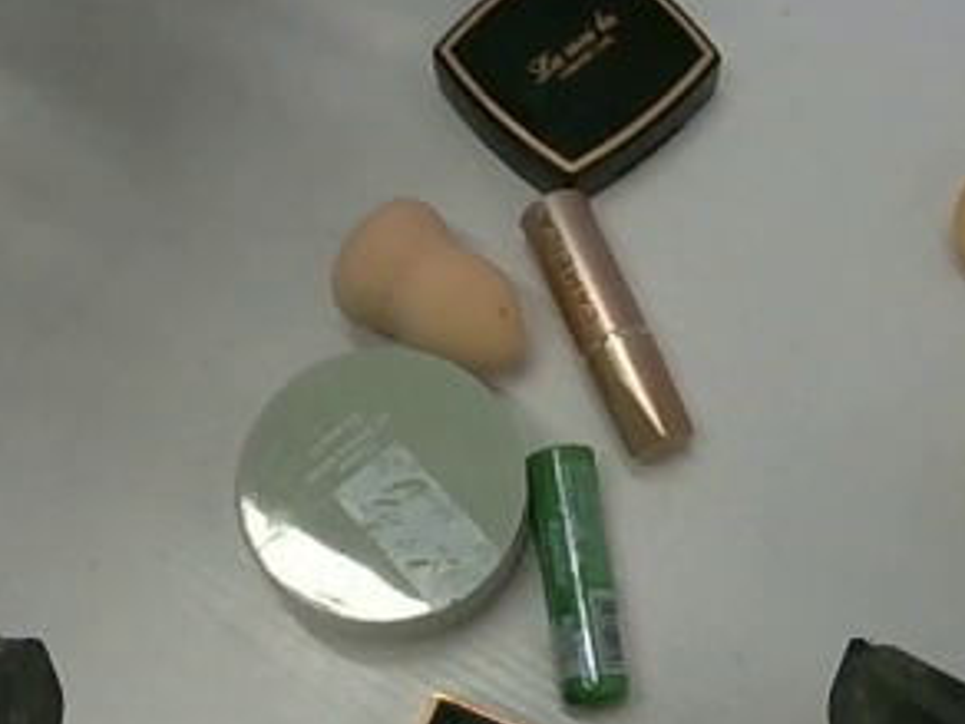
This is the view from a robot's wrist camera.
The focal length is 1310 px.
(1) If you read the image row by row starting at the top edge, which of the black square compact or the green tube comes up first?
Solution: the black square compact
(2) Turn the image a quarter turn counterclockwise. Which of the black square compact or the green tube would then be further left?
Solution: the black square compact
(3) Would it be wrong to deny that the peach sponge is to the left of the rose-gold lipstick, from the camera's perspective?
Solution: yes
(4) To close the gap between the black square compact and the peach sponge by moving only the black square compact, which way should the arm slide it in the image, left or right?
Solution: left
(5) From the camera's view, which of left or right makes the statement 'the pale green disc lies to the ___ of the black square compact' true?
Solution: left
